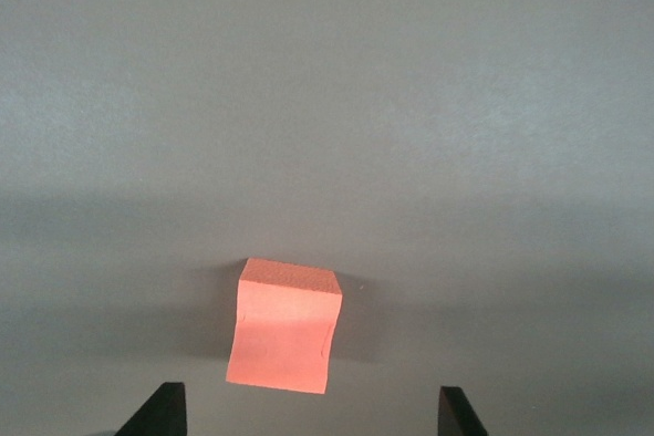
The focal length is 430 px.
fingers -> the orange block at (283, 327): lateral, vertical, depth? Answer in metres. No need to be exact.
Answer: left 0.02; up 0.01; forward 0.08
